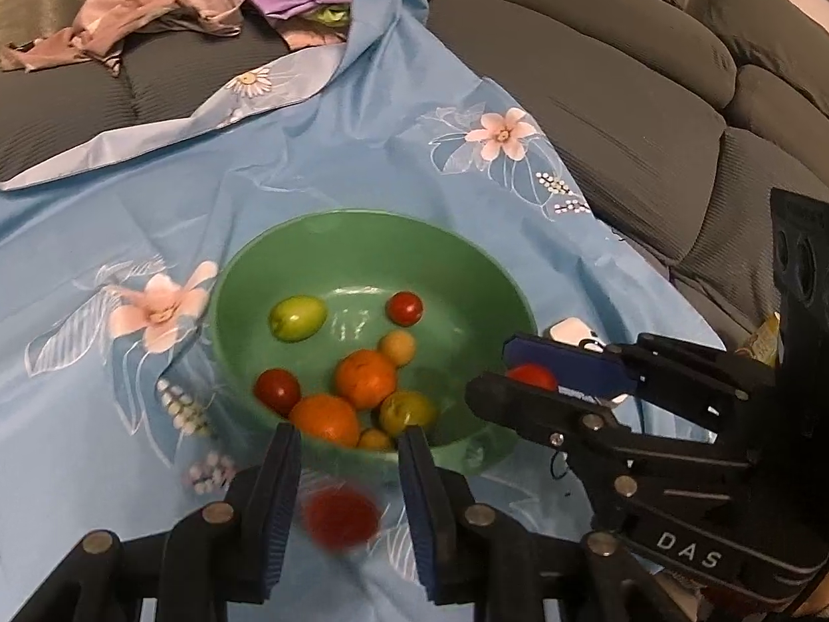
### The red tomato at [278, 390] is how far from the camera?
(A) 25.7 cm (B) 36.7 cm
(A)

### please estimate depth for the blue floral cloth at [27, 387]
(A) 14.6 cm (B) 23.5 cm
(B)

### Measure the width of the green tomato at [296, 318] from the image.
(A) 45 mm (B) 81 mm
(A)

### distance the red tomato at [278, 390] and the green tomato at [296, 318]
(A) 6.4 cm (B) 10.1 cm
(A)

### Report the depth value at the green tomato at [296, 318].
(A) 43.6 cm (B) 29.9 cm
(B)

